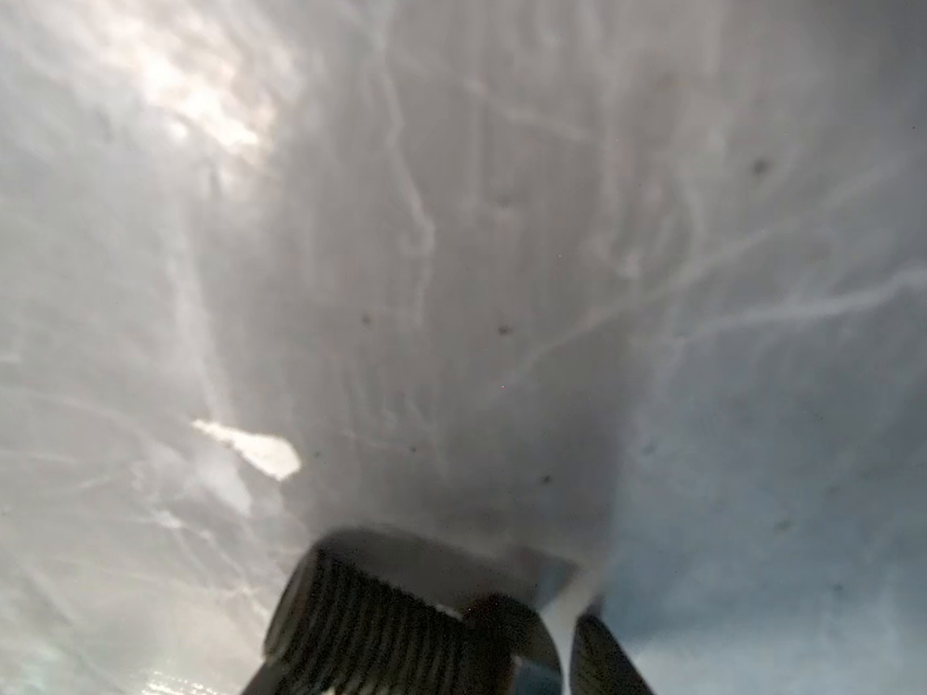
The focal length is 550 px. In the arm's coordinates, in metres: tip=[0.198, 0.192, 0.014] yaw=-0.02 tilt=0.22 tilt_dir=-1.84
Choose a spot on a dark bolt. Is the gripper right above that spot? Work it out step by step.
Dark bolt: pixel (384, 648)
Where the gripper would land: (439, 649)
Offset right in the image ≈ -0.006 m
Offset up in the image ≈ 0.022 m
Image right, in the arm's axes = (cos(yaw), sin(yaw)) = (cos(-0.02), sin(-0.02)) = (1.000, -0.020)
Image up, in the arm's axes = (-sin(yaw), cos(yaw)) = (0.020, 1.000)
Move = offset right × image right + offset up × image up = -0.006 × (1.000, -0.020) + 0.022 × (0.020, 1.000) = (-0.006, 0.022) m
Goal = tip + move = (0.198, 0.192) + (-0.006, 0.022) = (0.192, 0.214) m
Length of the move = √((-0.006)² + 0.022²) = 0.023 m
Lined up (within 0.02 m)? 0.023 ≥ 0.02, so no
